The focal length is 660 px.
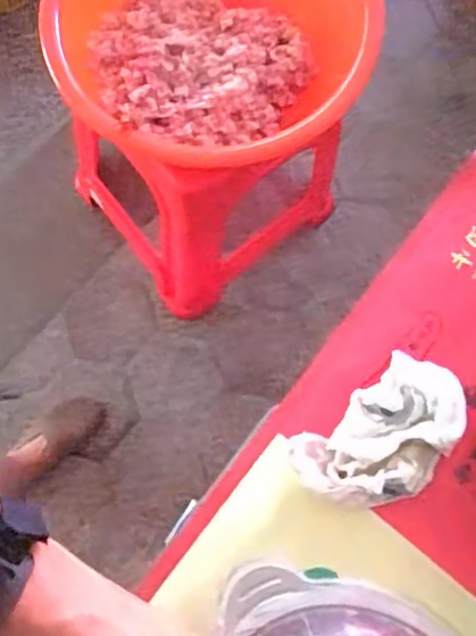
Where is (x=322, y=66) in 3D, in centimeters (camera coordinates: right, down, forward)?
(10.5, -31.6, 81.5)

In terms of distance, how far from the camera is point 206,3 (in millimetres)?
828

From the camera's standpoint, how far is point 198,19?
0.822 meters

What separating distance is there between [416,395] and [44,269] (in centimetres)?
92.0

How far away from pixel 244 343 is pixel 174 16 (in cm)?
58.5

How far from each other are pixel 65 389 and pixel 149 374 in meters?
0.151

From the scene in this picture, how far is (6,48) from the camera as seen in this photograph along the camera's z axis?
1.291 meters

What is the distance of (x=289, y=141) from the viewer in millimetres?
719

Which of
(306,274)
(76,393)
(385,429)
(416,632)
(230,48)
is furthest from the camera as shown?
(306,274)

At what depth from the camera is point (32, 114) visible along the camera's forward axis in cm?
128.3

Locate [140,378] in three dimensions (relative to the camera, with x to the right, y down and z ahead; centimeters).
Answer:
(-17.5, 10.3, 118.0)

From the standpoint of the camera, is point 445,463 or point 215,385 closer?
point 445,463

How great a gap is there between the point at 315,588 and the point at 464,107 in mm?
1217

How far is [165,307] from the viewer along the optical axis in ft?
4.015

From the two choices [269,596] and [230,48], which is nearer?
[269,596]

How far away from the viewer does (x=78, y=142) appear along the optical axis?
109.4 centimetres

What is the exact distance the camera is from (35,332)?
1203 millimetres

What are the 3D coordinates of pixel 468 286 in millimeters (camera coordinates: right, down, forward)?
(172, -27, 528)

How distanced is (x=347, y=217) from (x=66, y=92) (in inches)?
27.07

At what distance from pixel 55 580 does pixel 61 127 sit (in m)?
1.085

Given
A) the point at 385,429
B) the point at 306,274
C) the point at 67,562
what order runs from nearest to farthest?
the point at 67,562, the point at 385,429, the point at 306,274

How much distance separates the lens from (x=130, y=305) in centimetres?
122.3
